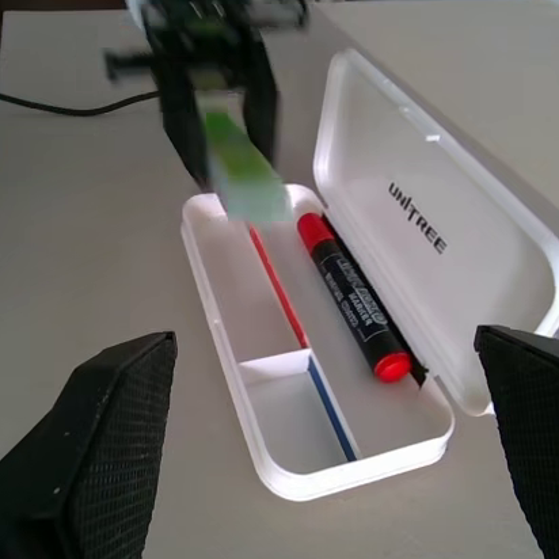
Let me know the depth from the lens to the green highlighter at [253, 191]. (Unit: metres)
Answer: approximately 0.222m
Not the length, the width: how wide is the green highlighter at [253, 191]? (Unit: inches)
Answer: approximately 1.0in
